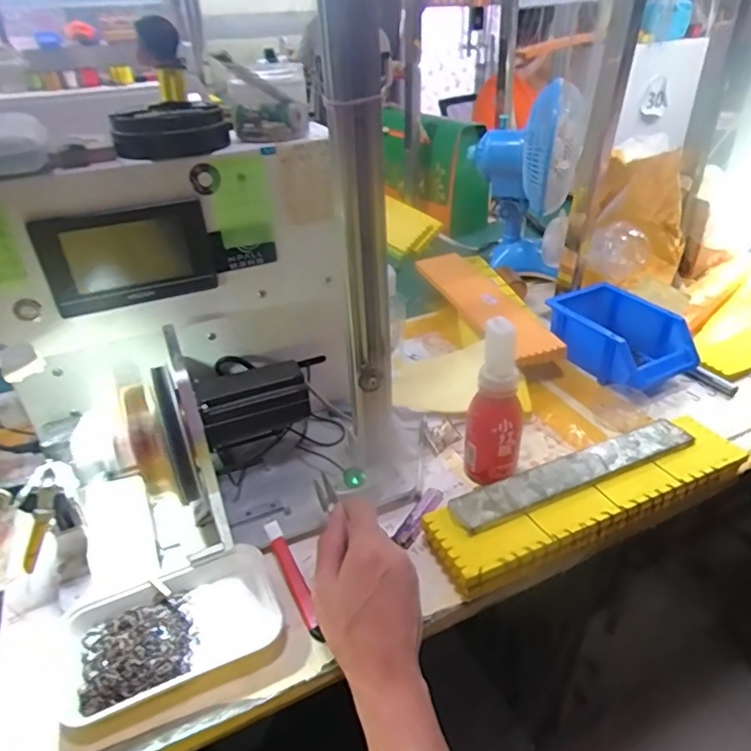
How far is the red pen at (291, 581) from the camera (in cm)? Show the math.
Opposite edges: (268, 522), (323, 642)
Real size parallel to the image plane ≈ 12.3 cm
Size in the image = √((323 − 268)² + (642 − 522)²) = 132 px
Focal length ≈ 560 px
Depth = focal length × real size ÷ size in the image = 560 × 12.3 ÷ 132 = 52.2 cm
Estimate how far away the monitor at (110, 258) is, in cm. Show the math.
Opposite edges: (41, 269), (209, 235)
Real size parallel to the image plane ≈ 15.5 cm
Size in the image = √((209 − 41)² + (269 − 235)²) = 171 px
Depth = focal length × real size ÷ size in the image = 560 × 15.5 ÷ 171 = 50.8 cm
